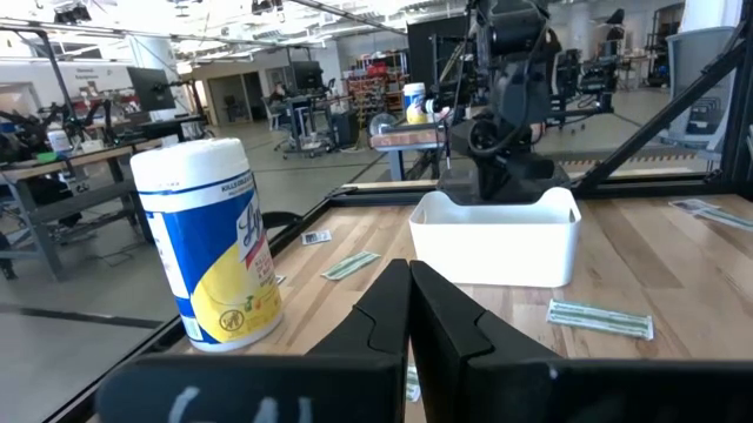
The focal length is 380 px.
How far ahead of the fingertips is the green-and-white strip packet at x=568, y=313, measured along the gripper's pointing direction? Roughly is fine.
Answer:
230 millimetres
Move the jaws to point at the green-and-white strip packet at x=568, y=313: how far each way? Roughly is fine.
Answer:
right by 180 millimetres, down by 169 millimetres
